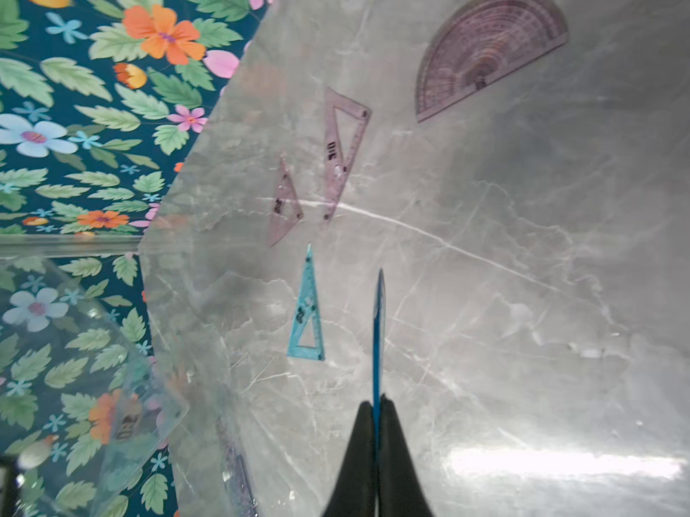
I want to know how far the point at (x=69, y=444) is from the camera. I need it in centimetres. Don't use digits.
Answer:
sixty-seven centimetres
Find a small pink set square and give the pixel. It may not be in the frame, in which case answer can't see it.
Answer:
(x=281, y=206)
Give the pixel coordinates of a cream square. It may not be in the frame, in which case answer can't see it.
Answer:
can't see it
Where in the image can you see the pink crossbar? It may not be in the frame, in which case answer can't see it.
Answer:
can't see it
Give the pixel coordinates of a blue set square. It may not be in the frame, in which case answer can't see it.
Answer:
(x=302, y=313)
